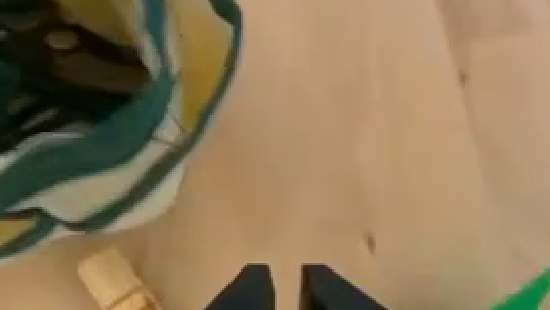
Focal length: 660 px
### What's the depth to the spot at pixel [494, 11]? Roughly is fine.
28 centimeters

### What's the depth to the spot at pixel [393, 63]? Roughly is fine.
27 centimeters

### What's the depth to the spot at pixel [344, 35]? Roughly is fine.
27 centimeters

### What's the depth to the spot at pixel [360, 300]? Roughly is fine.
9 centimeters

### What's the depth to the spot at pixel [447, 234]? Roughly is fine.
25 centimeters

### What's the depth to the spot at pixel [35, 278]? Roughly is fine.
24 centimeters

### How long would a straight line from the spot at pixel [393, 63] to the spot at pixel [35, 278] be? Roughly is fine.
16 centimeters

